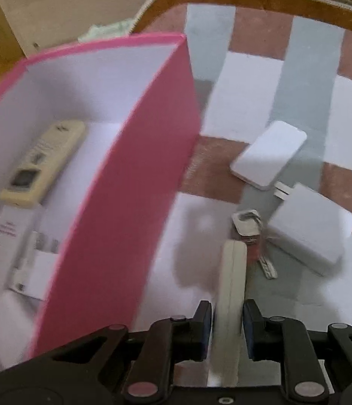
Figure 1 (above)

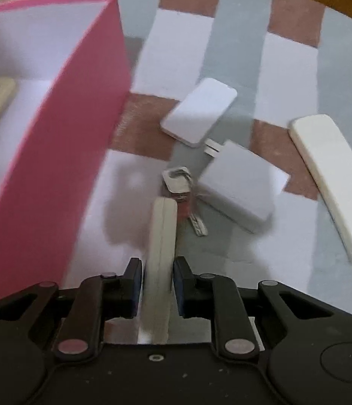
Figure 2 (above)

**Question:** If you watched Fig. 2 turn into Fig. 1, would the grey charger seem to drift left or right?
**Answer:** right

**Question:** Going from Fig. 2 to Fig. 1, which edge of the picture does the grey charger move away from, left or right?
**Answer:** left

